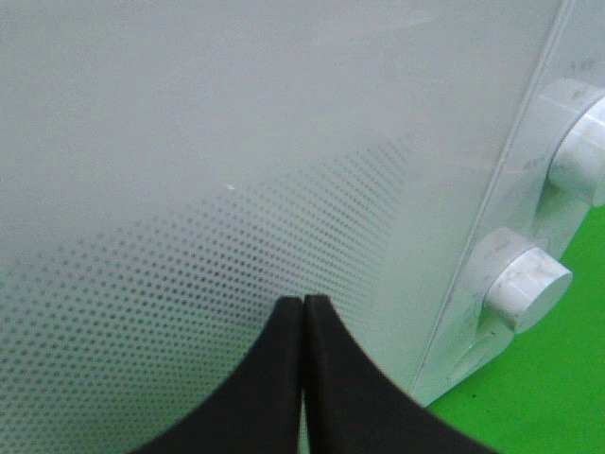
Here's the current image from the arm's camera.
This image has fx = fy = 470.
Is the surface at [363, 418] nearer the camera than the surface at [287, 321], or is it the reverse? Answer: The surface at [363, 418]
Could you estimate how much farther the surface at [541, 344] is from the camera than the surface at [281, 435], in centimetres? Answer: About 28.9 centimeters
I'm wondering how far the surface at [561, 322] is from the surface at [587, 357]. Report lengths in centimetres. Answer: About 3.2 centimeters
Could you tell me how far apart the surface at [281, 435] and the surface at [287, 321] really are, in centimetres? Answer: About 3.8 centimeters
